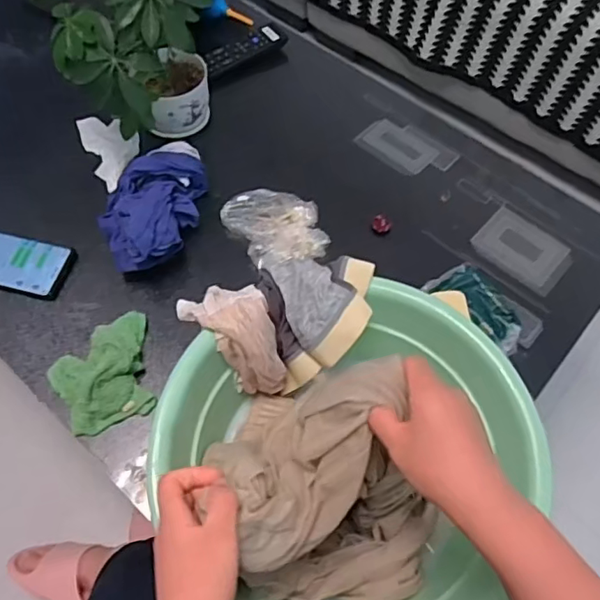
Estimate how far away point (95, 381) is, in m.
0.617
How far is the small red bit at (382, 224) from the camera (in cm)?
76.7
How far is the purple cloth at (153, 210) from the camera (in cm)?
72.5
